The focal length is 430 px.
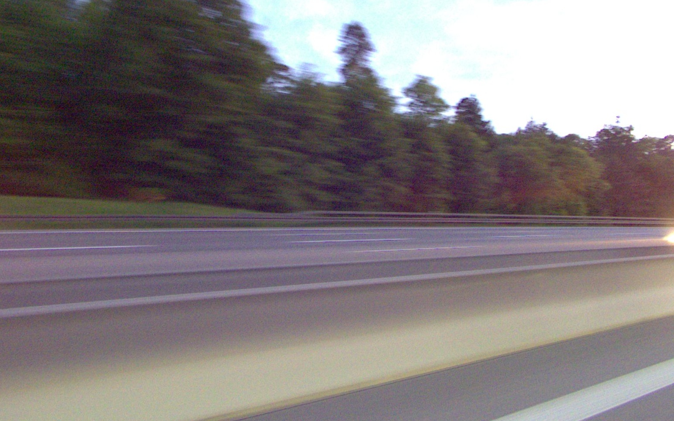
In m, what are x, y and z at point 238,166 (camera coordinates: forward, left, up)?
(34.60, 7.97, 3.37)

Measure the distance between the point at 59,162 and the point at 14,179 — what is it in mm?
3143

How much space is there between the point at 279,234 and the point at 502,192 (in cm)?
5010

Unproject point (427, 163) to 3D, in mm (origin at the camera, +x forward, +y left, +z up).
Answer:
(48725, -10202, 5182)

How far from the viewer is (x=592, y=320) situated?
17.5ft

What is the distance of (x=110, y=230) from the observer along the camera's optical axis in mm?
20764

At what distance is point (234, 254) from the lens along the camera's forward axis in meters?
12.7

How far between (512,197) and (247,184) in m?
45.8

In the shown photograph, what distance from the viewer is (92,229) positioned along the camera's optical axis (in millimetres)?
21706

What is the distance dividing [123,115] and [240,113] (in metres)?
9.11

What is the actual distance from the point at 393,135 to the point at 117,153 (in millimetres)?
27905

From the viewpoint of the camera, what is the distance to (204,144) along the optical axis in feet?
113

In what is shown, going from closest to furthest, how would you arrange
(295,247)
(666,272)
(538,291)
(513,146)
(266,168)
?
1. (538,291)
2. (666,272)
3. (295,247)
4. (266,168)
5. (513,146)

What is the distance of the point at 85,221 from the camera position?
23359 mm

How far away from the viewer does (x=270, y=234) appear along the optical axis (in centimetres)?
2055

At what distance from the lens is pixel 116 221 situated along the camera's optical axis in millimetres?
23820

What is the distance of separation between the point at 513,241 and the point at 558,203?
173 ft

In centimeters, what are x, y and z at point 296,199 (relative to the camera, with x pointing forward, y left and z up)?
(3560, 340, 91)

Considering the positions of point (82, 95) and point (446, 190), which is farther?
point (446, 190)

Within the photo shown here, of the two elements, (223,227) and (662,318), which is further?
(223,227)

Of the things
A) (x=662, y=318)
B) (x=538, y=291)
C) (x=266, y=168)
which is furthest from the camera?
(x=266, y=168)

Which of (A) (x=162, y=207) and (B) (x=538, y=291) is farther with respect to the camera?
(A) (x=162, y=207)

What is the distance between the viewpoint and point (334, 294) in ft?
11.7
